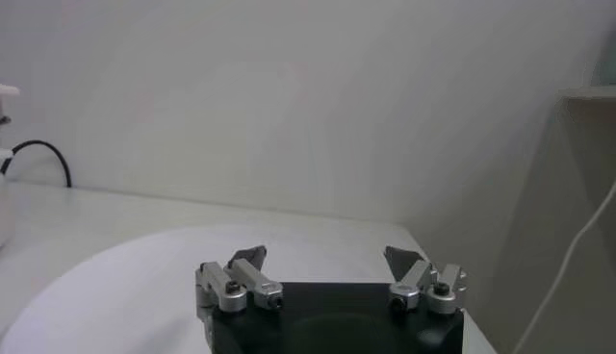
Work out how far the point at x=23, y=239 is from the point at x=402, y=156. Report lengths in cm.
approx. 57.7 centimeters
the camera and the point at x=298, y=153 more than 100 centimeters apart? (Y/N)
N
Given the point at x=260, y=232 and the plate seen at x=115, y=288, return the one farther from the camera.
the point at x=260, y=232
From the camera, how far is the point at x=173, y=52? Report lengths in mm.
approx. 541 millimeters
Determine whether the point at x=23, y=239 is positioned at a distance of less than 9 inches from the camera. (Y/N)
N
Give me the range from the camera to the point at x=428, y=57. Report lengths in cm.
approx. 53.5 centimeters
